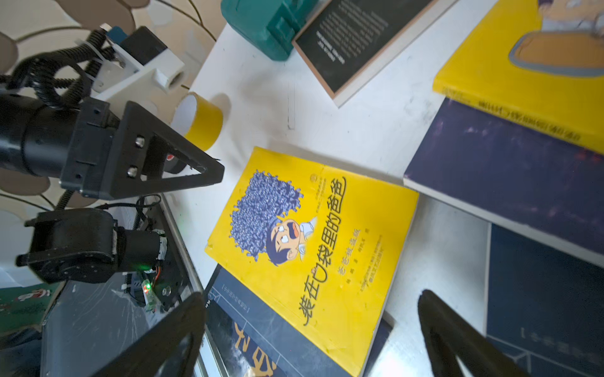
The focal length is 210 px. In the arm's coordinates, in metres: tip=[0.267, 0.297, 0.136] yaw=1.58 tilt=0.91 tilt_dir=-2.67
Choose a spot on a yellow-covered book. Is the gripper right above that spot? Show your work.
Yellow-covered book: at (309, 234)
Spot straight below the gripper: (366, 285)
Offset right in the picture ≈ -0.053 m
Offset up in the picture ≈ 0.040 m
Picture right, in the arm's axes = (cos(yaw), sin(yaw)) = (cos(1.58), sin(1.58)) = (-0.009, 1.000)
Picture up, in the arm's axes = (-sin(yaw), cos(yaw)) = (-1.000, -0.009)
Move = offset right × picture right + offset up × picture up = -0.053 × (-0.009, 1.000) + 0.040 × (-1.000, -0.009) = (-0.040, -0.053) m
New position = tip + move = (0.267, 0.297) + (-0.040, -0.053) = (0.227, 0.244) m
Distance to move = √((-0.040)² + (-0.053)²) = 0.066 m
Lined up (within 0.02 m)? 0.066 ≥ 0.02, so no
